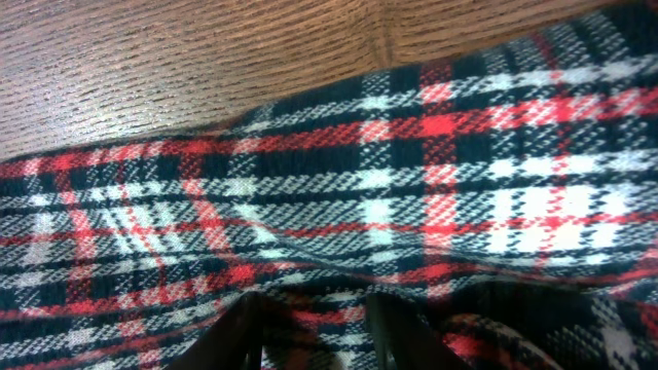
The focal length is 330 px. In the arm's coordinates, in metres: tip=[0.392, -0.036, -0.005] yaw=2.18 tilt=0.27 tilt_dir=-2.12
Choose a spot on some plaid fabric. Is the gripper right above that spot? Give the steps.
Plaid fabric: at (442, 184)
Going straight down, the gripper lands at: (325, 306)
Offset right in the picture ≈ 0.025 m
Offset up in the picture ≈ 0.040 m
Picture right, in the arm's axes = (cos(yaw), sin(yaw)) = (cos(2.18), sin(2.18)) = (-0.572, 0.820)
Picture up, in the arm's axes = (-sin(yaw), cos(yaw)) = (-0.820, -0.572)
Move = offset right × picture right + offset up × picture up = 0.025 × (-0.572, 0.820) + 0.040 × (-0.820, -0.572) = (-0.047, -0.002) m
Target = tip + move = (0.392, -0.036) + (-0.047, -0.002) = (0.345, -0.038) m
Length of the move = √((-0.047)² + (-0.002)²) = 0.047 m
Lined up (within 0.02 m)? 0.047 ≥ 0.02, so no
